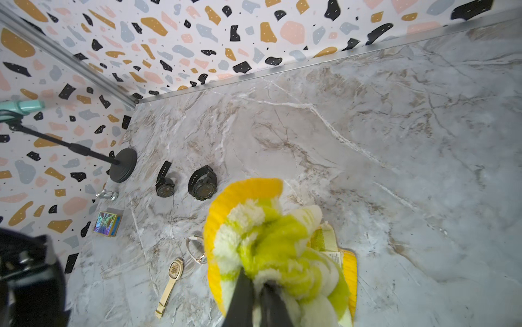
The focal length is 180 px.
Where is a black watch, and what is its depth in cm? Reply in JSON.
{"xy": [165, 185], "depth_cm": 47.5}
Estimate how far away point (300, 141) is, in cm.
40.0
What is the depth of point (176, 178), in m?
0.515
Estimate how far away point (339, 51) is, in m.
0.463
